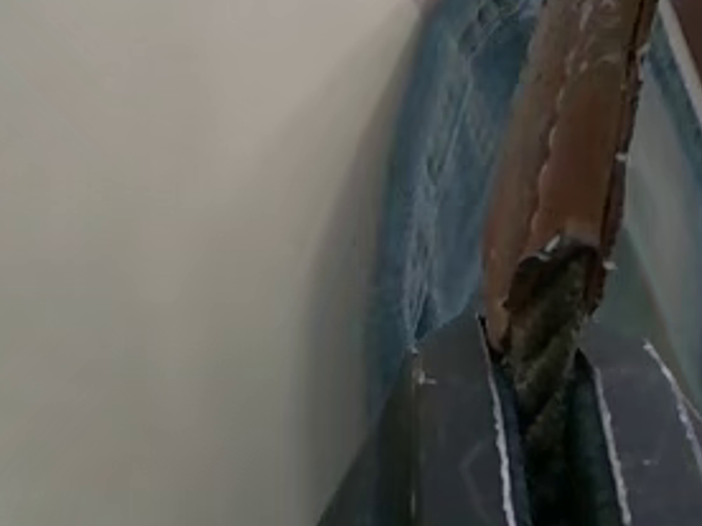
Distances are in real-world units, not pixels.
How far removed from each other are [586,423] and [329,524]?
0.020 meters

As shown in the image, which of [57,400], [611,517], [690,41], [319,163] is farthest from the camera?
[690,41]

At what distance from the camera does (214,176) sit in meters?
0.160

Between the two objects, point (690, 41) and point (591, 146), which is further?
point (690, 41)

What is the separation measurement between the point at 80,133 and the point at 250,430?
1.99 inches

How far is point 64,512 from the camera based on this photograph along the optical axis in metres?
0.120

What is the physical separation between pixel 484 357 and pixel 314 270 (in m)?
0.100

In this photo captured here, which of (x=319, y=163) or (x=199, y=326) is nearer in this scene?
(x=199, y=326)

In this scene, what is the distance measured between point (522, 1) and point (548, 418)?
0.220m

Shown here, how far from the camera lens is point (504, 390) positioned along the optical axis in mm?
75

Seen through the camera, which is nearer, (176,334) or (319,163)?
(176,334)

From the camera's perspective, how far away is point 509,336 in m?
0.078

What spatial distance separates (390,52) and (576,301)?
0.153 metres

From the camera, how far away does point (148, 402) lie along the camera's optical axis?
13.7cm

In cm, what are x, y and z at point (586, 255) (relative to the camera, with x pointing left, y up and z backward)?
(-1.8, 0.1, -7.5)

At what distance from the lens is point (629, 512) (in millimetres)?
63

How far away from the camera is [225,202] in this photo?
0.161 metres

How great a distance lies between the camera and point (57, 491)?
12.0 centimetres

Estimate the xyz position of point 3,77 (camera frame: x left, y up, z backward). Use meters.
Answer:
(0.043, 0.023, -0.128)

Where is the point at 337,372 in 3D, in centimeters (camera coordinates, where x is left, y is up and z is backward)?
(0.3, -1.9, -17.6)

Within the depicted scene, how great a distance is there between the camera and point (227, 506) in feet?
0.477

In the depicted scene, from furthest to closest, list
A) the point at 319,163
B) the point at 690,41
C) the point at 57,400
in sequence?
the point at 690,41, the point at 319,163, the point at 57,400
